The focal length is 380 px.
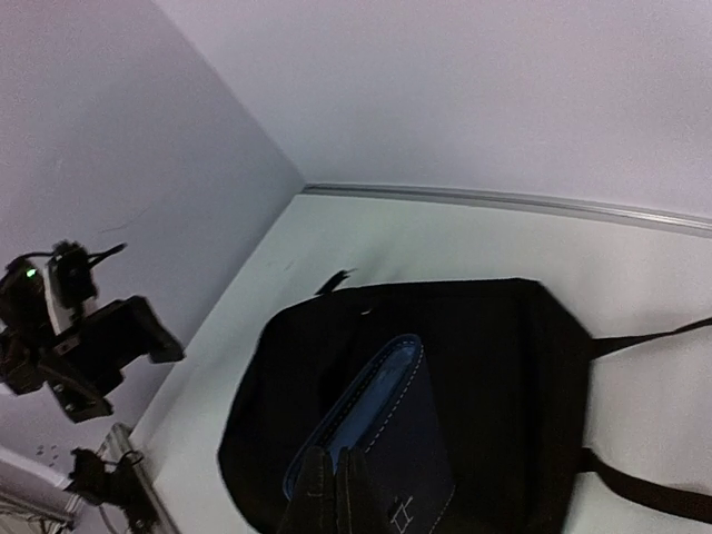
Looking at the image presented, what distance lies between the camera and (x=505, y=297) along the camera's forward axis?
1.144 ft

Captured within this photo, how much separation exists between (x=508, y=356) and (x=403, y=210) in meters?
0.404

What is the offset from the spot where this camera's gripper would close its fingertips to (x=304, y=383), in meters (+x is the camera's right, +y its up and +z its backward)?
(-0.051, -0.078, -0.320)

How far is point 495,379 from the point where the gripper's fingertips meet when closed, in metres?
0.243

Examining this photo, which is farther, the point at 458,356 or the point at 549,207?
the point at 549,207

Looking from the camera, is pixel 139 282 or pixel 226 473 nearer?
pixel 226 473

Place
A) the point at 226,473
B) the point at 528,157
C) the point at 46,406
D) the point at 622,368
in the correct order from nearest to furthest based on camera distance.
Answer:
1. the point at 622,368
2. the point at 226,473
3. the point at 528,157
4. the point at 46,406

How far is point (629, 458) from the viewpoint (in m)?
0.268

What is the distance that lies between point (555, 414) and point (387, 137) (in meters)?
0.518

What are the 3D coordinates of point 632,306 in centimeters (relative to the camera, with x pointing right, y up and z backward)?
(32.3, -4.4, -35.2)

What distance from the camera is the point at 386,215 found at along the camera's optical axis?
2.253ft

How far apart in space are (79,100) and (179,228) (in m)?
0.349

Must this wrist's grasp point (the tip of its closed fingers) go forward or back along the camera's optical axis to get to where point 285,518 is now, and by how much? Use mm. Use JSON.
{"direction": "back", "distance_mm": 33}

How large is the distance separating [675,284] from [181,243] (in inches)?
34.01

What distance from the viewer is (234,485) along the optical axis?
0.398 m

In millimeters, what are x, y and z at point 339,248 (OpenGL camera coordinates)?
(-15, 35, -701)

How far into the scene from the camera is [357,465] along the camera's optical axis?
0.263ft

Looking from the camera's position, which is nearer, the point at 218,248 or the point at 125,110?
the point at 125,110

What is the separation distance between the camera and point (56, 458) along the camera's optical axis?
0.452 m

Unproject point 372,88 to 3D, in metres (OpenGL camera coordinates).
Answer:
(0.038, 0.283, -0.559)

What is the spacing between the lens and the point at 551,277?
0.436 metres

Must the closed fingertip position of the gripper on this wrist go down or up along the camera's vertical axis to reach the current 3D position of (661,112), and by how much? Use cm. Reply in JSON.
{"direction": "up", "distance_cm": 22.4}

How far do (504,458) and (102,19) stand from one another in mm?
942

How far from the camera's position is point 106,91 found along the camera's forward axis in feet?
1.967

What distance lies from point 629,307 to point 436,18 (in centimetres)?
40.9

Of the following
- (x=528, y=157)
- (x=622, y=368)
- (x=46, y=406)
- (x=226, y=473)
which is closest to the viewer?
(x=622, y=368)

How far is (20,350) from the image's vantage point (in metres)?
0.293
